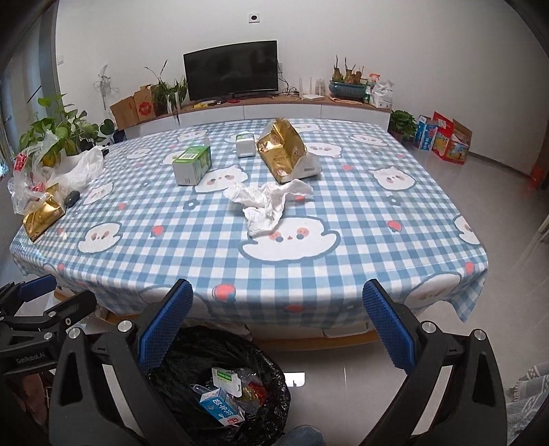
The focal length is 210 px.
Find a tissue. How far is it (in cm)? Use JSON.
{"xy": [264, 203], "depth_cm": 29.2}
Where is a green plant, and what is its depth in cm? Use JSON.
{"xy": [401, 122], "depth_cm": 142.7}
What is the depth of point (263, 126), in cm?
58.9
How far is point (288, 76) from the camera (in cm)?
138.2
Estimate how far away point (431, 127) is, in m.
1.480
